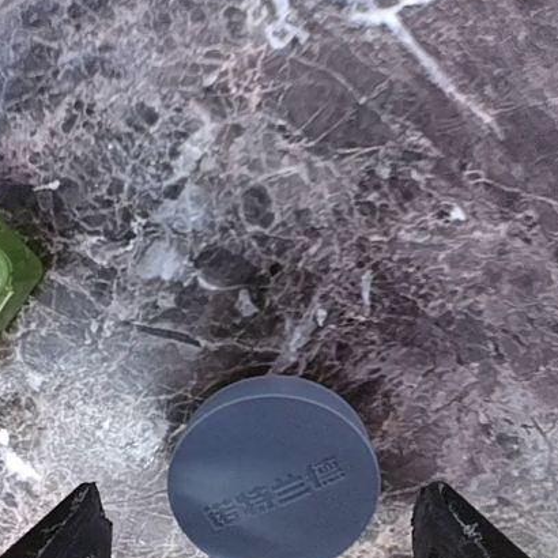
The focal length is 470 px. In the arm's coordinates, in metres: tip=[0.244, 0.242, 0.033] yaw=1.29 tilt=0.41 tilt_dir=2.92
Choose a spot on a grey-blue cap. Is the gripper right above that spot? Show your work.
Grey-blue cap: at (274, 470)
Where the gripper would land: (263, 494)
Error right in the picture ≈ 0.002 m
Error up in the picture ≈ 0.006 m
Picture right, in the arm's axes = (cos(yaw), sin(yaw)) = (cos(1.29), sin(1.29)) = (0.277, 0.961)
Picture up, in the arm's axes = (-sin(yaw), cos(yaw)) = (-0.961, 0.277)
Move = error right * picture right + error up * picture up = 0.002 * (0.277, 0.961) + 0.006 * (-0.961, 0.277) = (-0.005, 0.004) m
Goal = tip + move = (0.244, 0.242) + (-0.005, 0.004) = (0.239, 0.246) m
Length of the move = sqrt((-0.005)^2 + 0.004^2) = 0.006 m
Lined up (within 0.02 m)? 0.006 < 0.02, so yes
